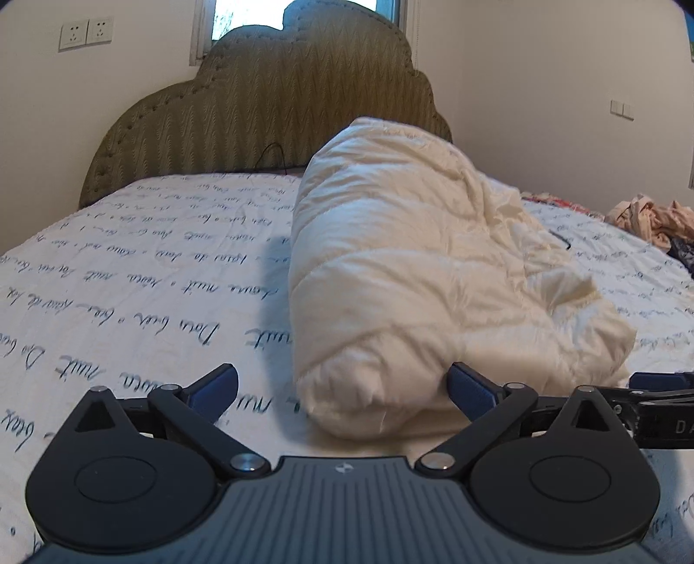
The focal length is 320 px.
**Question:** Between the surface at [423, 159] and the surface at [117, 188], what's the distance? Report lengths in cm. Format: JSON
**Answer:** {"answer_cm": 86.4}

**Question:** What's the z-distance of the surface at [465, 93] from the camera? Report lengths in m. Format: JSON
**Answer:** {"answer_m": 1.794}

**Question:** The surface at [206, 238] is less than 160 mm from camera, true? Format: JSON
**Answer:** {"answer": false}

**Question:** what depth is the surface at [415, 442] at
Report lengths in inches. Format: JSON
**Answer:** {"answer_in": 6.7}

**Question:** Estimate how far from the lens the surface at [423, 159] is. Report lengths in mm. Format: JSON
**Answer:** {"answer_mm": 274}

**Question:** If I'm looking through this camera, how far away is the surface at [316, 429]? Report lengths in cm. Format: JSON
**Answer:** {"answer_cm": 17.4}

